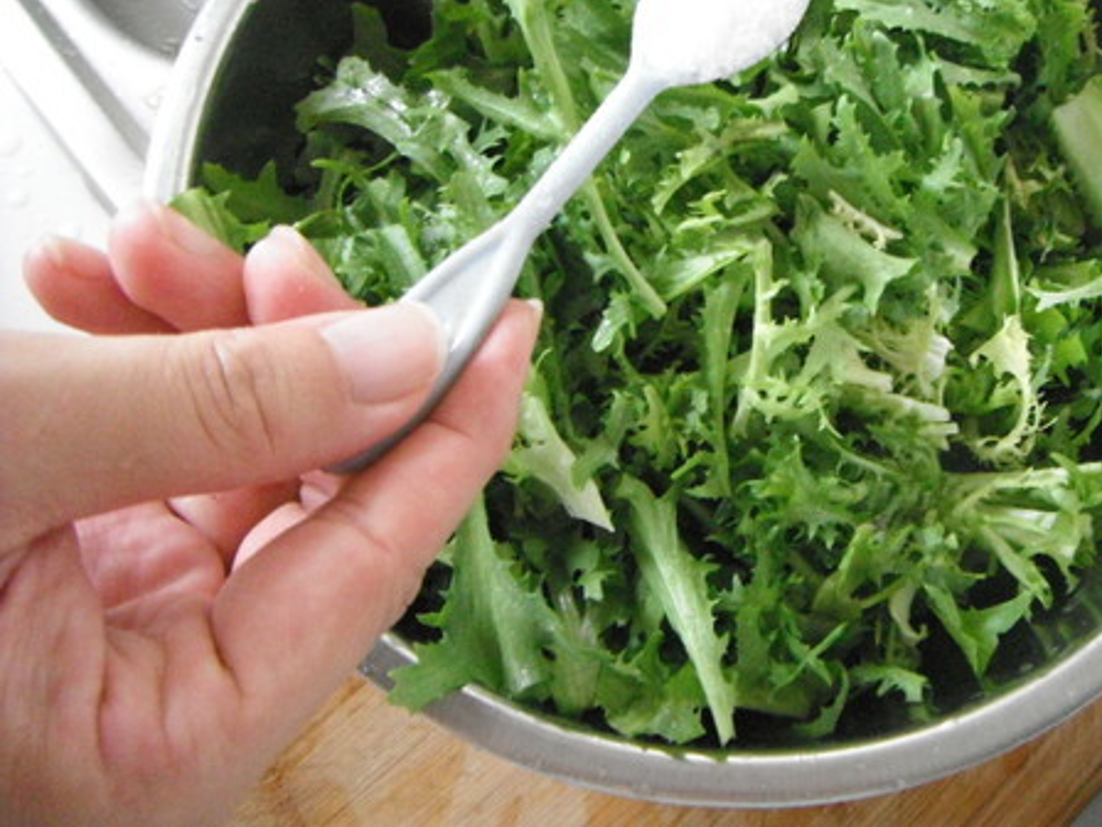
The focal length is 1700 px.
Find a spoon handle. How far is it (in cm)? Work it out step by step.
Pixel: (510, 247)
Opposite edges: (348, 468), (643, 70)
Size in pixels = √((643 - 348)² + (468 - 70)²) = 495 px
Real size ≈ 8.4 cm
Distance from the camera = focal length × real size / size in pixels = 1700 × 8.4 / 495 = 28.8 cm
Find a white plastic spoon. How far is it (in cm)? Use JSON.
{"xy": [667, 52], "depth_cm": 30.7}
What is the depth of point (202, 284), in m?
0.29
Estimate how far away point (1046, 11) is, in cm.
34.7
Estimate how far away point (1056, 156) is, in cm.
35.8
